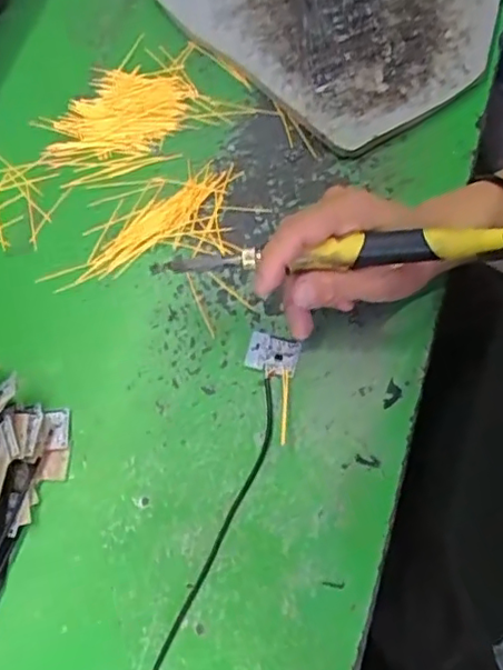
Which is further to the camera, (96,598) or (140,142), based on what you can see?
(140,142)

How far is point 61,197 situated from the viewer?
0.461m

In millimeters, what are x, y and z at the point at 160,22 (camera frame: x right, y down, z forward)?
(-68, -236, 516)

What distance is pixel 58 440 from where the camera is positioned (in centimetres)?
40.2

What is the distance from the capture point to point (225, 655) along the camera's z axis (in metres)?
0.363

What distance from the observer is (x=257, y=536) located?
0.385 m

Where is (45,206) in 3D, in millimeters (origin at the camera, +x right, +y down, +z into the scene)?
(-139, -87, 459)

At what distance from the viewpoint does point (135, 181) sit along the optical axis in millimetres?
467

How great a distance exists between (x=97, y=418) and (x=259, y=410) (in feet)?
0.325

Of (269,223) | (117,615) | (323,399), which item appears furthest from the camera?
(269,223)

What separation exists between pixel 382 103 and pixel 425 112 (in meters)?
0.031

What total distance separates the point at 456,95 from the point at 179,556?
0.369 m

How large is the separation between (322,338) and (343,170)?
0.421ft

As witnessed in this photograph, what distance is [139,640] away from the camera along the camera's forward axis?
36.6 centimetres

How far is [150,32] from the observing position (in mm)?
507

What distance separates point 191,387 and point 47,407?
0.088 metres

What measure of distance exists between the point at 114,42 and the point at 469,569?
17.62 inches

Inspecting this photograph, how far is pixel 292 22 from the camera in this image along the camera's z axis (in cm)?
49.9

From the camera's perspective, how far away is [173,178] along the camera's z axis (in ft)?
1.525

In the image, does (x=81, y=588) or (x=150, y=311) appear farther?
(x=150, y=311)

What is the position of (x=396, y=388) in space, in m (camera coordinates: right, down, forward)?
(0.091, 0.034, 0.418)

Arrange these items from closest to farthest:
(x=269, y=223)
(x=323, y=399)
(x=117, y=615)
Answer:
(x=117, y=615)
(x=323, y=399)
(x=269, y=223)

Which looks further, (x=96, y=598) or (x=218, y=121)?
(x=218, y=121)
